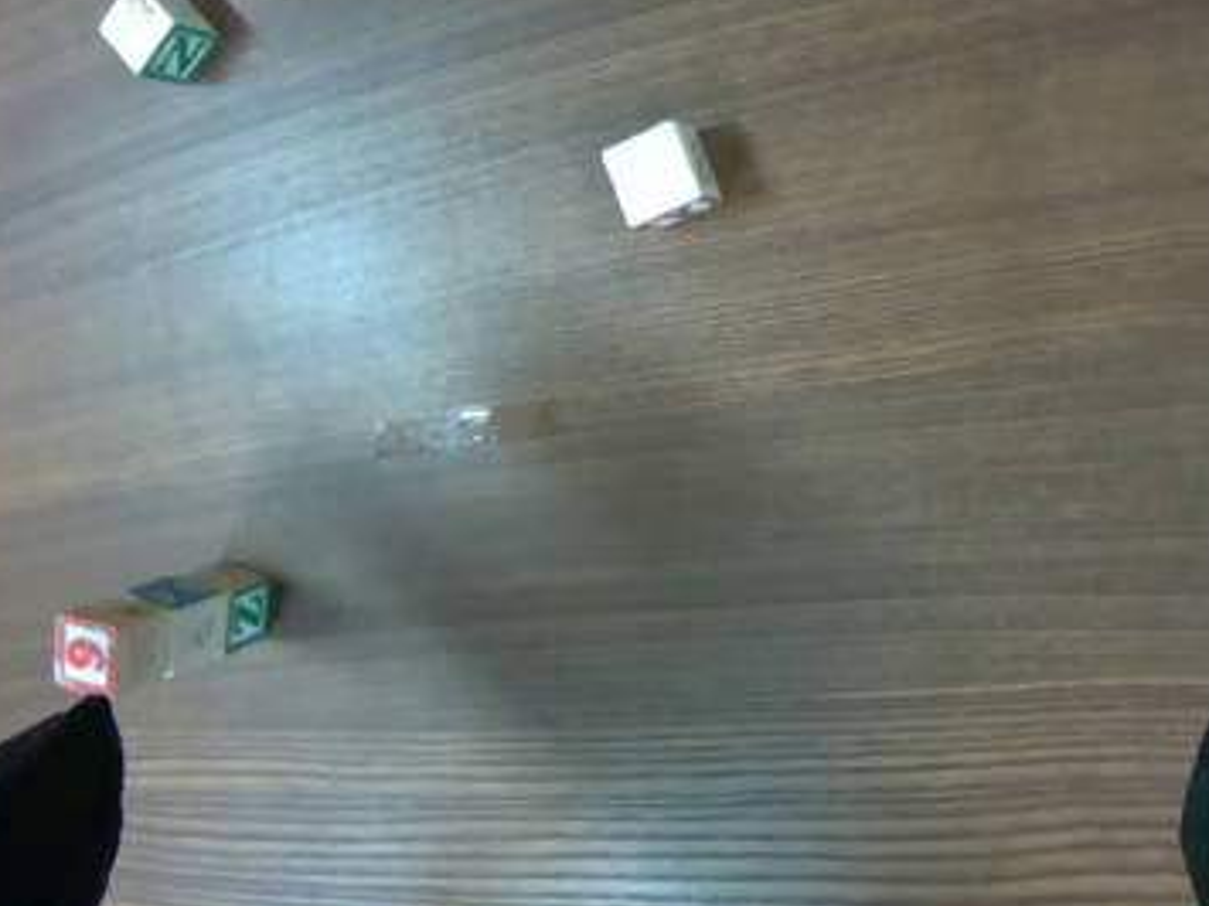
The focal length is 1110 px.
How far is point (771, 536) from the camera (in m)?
0.43
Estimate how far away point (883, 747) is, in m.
0.42
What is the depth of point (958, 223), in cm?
39.9
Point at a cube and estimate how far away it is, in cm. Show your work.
Location: (658, 161)
Edge pixels: (645, 134), (679, 223)
Apparent span = √((679 - 645)² + (223 - 134)²) = 95 px
True span ≈ 3.5 cm
Distance = focal length · true span / apparent span = 1110 · 3.5 / 95 = 40.9 cm
